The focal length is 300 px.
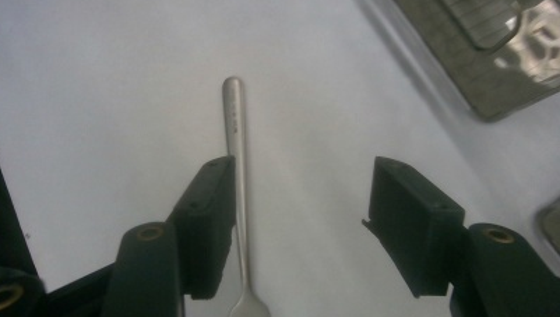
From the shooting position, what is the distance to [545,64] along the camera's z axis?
0.14 meters

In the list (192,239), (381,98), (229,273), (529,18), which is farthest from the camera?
(381,98)

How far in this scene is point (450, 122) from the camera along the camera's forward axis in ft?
0.63

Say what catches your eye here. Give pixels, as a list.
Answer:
- fork (238, 172)

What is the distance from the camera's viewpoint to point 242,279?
17.2cm

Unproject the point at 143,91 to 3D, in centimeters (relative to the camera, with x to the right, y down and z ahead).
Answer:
(-8.9, -4.4, 19.6)

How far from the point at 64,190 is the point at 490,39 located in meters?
0.25

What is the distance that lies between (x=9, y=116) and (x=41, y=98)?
0.075ft

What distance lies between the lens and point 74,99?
0.20 metres

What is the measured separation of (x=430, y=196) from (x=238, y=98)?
0.14m

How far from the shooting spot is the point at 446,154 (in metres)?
0.19

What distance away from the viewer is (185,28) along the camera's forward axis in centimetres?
20.6

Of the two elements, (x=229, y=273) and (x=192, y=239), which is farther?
(x=229, y=273)

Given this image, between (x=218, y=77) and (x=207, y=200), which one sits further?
(x=218, y=77)

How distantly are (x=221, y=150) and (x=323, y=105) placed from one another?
2.76 inches

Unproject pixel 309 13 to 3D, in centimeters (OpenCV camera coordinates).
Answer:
(2.0, -10.0, 20.7)

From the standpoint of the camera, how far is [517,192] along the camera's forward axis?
182mm

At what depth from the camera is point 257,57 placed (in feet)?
0.66
